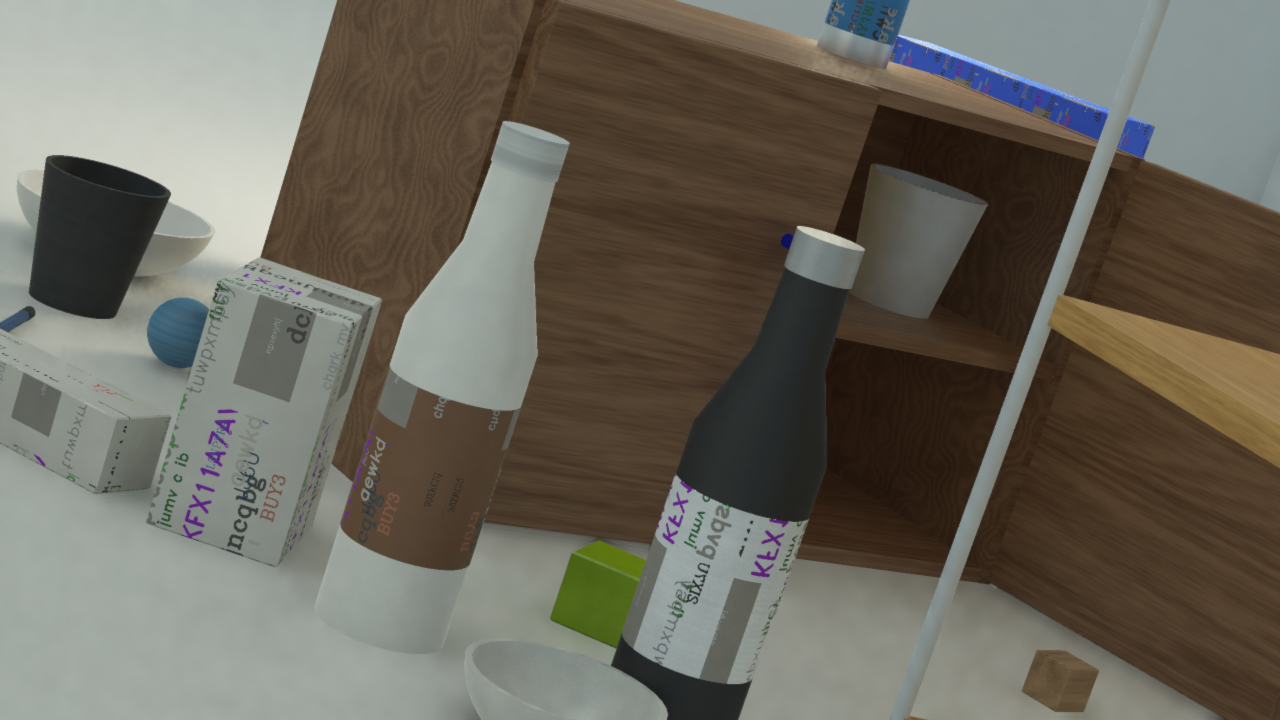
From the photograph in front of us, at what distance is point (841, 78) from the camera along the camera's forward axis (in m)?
1.391

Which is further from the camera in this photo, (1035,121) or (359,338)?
(1035,121)

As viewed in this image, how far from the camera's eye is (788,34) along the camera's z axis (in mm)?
1611

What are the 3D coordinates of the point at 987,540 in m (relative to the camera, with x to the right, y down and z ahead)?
(0.212, 0.110, 1.589)

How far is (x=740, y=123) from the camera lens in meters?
1.362

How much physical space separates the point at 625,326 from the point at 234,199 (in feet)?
2.357

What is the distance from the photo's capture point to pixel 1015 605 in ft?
5.135

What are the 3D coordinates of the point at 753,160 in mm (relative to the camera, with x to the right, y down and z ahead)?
(60, -105, 1374)

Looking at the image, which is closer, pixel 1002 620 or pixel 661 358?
pixel 661 358

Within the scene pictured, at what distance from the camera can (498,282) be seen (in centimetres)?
110.9

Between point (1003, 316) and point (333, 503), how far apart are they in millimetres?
487

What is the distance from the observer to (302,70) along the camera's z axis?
2.847m

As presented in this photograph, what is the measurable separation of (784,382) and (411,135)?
359 mm

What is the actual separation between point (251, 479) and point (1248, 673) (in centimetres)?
59.3

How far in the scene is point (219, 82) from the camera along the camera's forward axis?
2567 millimetres

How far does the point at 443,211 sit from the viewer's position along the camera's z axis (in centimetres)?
133.0

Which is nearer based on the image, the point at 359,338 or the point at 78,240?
the point at 359,338
